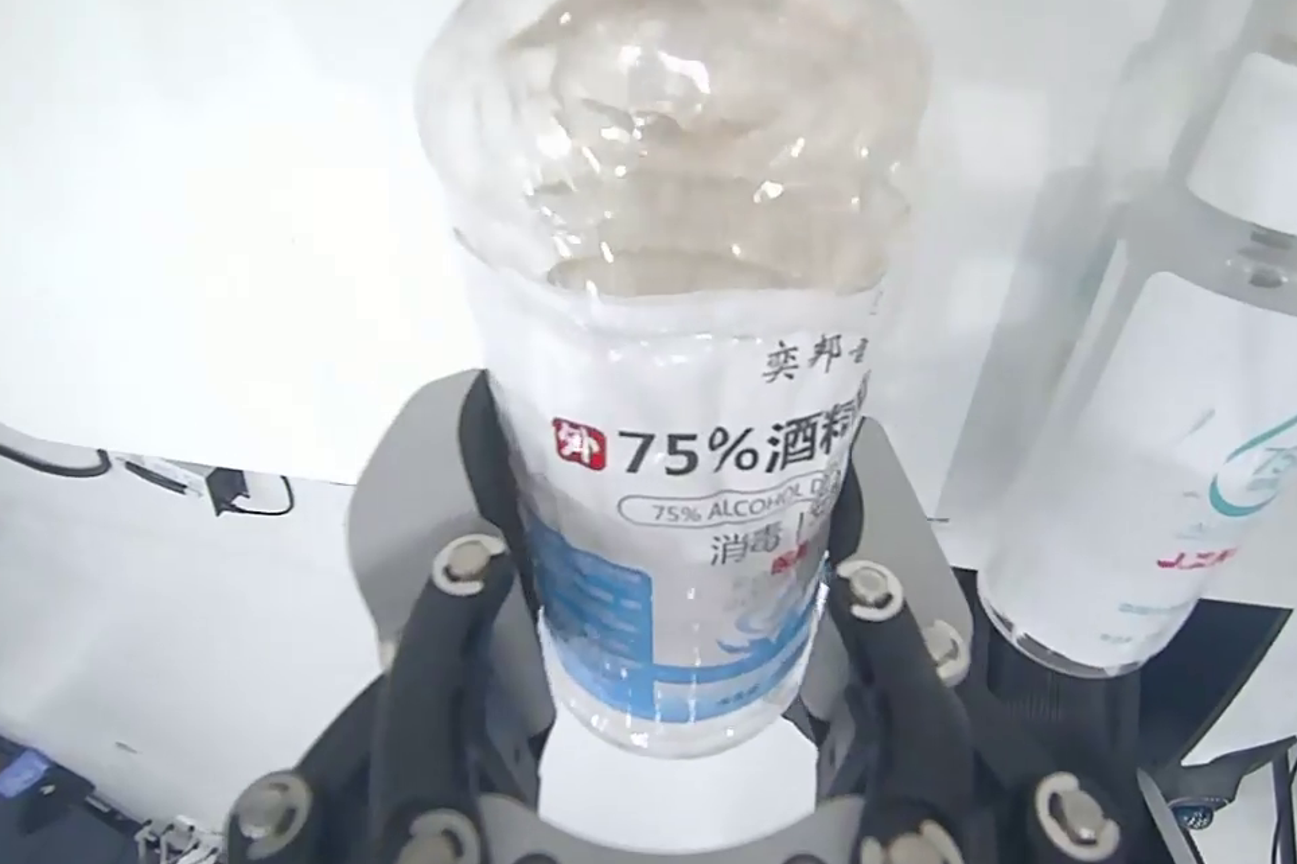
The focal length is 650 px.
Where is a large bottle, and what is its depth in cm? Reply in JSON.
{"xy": [674, 102], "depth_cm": 6.6}
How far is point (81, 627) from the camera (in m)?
2.013
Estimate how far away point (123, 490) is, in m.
1.417
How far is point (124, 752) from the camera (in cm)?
288.7
